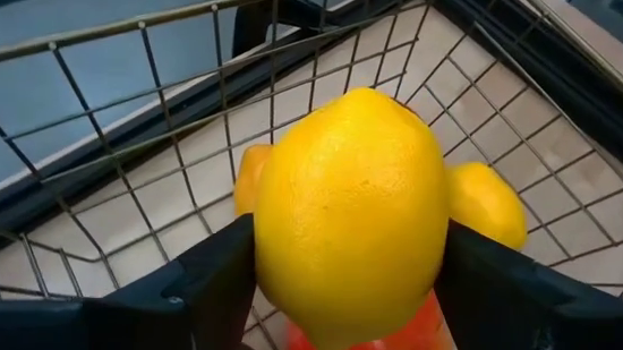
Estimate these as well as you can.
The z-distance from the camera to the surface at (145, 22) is 130 mm.
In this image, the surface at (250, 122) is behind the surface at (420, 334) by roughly 113 mm.
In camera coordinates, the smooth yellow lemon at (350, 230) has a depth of 79 mm.
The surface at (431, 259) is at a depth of 85 mm.
